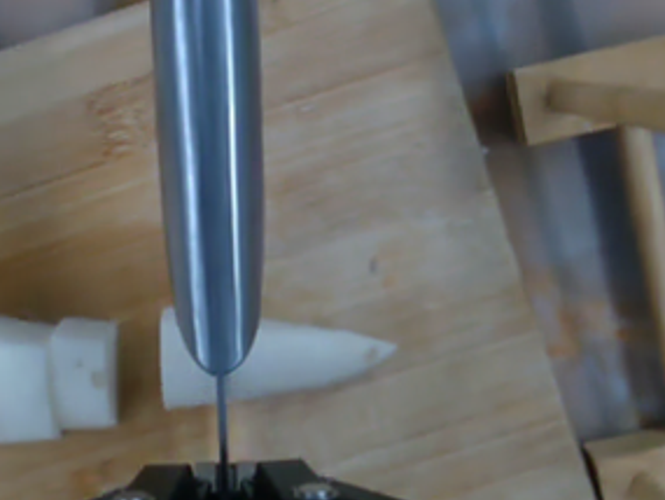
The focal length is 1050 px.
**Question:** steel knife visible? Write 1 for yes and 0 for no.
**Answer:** 1

